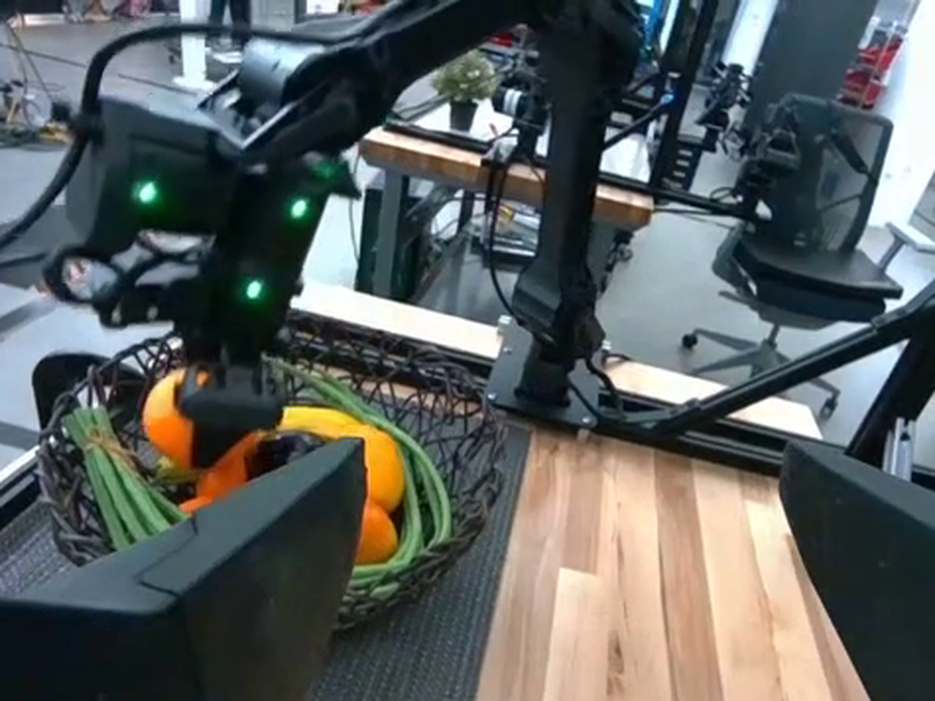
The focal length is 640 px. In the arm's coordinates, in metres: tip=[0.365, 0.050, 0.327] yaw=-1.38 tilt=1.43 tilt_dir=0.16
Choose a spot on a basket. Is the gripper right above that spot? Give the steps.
Basket: pixel (410, 453)
Going straight down, the gripper lands: below the picture
Gap right in the picture ~ -0.060 m
Gap up in the picture ~ 0.346 m
Picture right, in the arm's axes = (cos(yaw), sin(yaw)) = (cos(-1.38), sin(-1.38)) = (0.190, -0.982)
Picture up, in the arm's axes = (-sin(yaw), cos(yaw)) = (0.982, 0.190)
Move = gap right * picture right + gap up * picture up = -0.060 * (0.190, -0.982) + 0.346 * (0.982, 0.190) = (0.328, 0.125) m
Goal = tip + move = (0.365, 0.050) + (0.328, 0.125) = (0.693, 0.175) m
Length of the move = sqrt(0.328**2 + 0.125**2) = 0.351 m
Lined up (within 0.02 m)? 0.351 >= 0.02, so no
